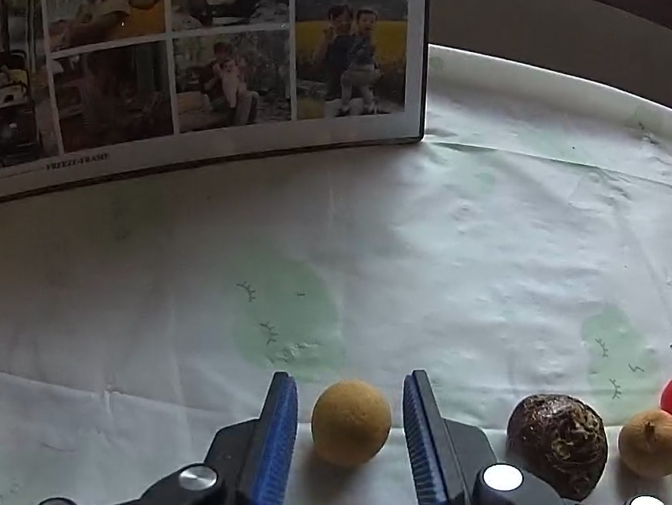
Q: To get the tan round fruit @ (350, 422) sliding away from the dark brown wrinkled fruit @ (558, 443), which side of it do I hit, left or right, camera view?
A: right
Q: From the camera, which is not to the left of the other, the dark brown wrinkled fruit @ (558, 443) or the tan round fruit @ (350, 422)?
A: the dark brown wrinkled fruit
